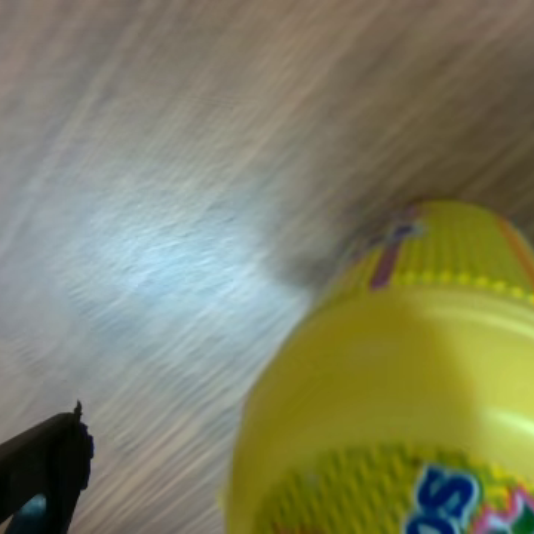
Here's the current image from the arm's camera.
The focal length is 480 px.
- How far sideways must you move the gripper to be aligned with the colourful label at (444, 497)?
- Right: 1.3 cm.
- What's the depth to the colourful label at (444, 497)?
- ~4.9 cm.
